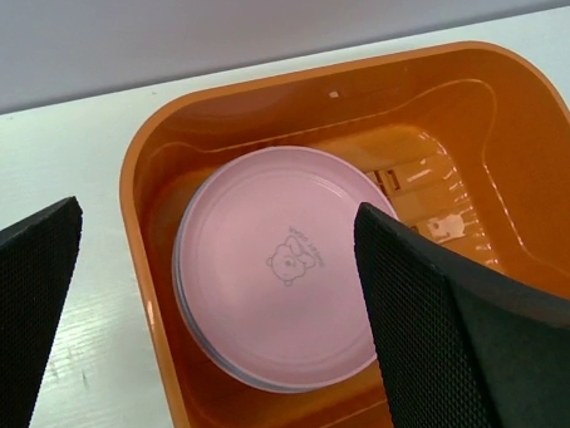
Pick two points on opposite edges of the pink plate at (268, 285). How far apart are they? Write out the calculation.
Physical size ≈ 20.0 cm
Edges: (264, 388), (295, 147)
Size in the image = √((295 - 264)² + (388 - 147)²) = 243 px
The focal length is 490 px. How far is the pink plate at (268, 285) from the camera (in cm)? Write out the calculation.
Distance from the camera = focal length · physical size / size in the image = 490 · 20.0 / 243 = 40.3 cm
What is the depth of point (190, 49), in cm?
49.2
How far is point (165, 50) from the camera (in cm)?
47.8
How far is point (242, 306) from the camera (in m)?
0.419
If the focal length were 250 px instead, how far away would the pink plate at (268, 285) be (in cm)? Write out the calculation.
Distance from the camera = focal length · physical size / size in the image = 250 · 20.0 / 243 = 20.6 cm
